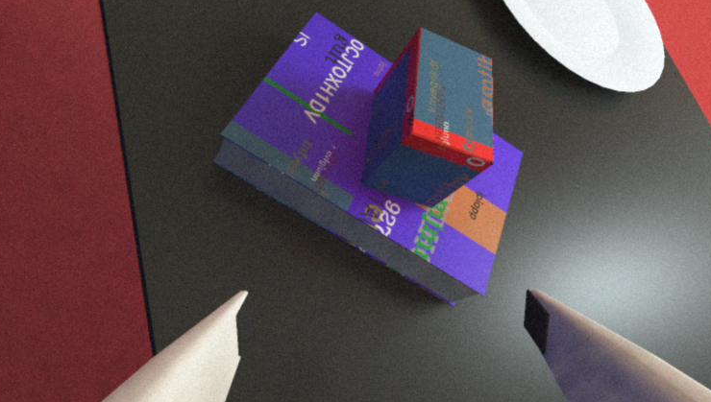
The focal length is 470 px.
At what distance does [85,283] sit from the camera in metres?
0.807

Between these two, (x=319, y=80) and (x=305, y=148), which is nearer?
(x=305, y=148)

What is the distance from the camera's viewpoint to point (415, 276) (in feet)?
0.964

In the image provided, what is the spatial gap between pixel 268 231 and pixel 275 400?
9.1 cm

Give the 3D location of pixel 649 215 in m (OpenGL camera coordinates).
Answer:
(0.265, -0.013, -0.420)

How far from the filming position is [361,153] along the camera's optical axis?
0.281 m

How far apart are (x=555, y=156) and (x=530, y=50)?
4.61 inches

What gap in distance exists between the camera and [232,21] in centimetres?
32.3

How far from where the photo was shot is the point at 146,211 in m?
0.252

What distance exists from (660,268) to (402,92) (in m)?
0.301

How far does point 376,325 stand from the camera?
0.277 metres

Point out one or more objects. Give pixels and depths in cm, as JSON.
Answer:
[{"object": "book", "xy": [324, 162], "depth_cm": 26.8}, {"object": "box", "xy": [430, 121], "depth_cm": 22.8}, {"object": "plate", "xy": [586, 21], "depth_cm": 50.3}]

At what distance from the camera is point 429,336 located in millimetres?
288

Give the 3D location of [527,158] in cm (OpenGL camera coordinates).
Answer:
(14.1, 3.5, -38.6)

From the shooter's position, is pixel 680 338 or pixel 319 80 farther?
pixel 680 338

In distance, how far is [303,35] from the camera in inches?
11.79

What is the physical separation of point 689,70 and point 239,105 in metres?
2.316

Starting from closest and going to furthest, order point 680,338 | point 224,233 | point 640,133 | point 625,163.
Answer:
1. point 224,233
2. point 680,338
3. point 625,163
4. point 640,133
